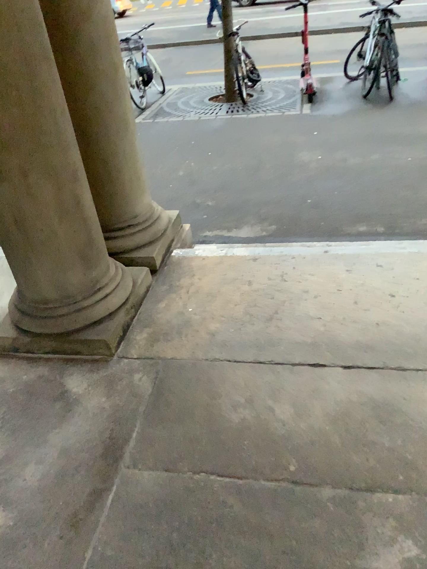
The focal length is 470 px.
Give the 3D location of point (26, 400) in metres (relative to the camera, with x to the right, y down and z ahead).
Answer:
(-0.73, 0.48, 1.85)

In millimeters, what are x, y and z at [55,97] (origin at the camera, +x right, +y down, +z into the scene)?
(-561, -646, 1683)

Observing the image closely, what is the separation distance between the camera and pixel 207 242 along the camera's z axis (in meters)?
3.19

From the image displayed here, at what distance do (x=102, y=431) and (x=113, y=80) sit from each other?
1.56m

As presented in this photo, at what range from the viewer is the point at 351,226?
3180 mm

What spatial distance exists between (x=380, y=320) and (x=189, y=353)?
824 millimetres

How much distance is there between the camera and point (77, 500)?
1.46m

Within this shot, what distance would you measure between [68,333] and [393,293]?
146 cm

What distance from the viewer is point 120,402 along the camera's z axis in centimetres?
179

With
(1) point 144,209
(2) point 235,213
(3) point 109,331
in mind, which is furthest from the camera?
(2) point 235,213

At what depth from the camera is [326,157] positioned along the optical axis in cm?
438

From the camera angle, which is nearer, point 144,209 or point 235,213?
point 144,209

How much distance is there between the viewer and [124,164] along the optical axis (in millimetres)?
2398

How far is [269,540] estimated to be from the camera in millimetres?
1293

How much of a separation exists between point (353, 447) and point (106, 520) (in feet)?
2.60

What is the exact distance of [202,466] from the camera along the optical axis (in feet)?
4.93

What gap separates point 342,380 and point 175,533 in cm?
79

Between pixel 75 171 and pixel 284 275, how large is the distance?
1.14 metres

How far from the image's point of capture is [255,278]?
7.91 feet

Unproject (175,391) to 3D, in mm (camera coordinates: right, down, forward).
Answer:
(-141, 433, 1805)

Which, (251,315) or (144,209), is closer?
(251,315)

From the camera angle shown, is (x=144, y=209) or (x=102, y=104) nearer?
(x=102, y=104)

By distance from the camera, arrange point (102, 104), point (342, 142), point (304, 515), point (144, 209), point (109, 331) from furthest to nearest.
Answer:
point (342, 142) → point (144, 209) → point (102, 104) → point (109, 331) → point (304, 515)
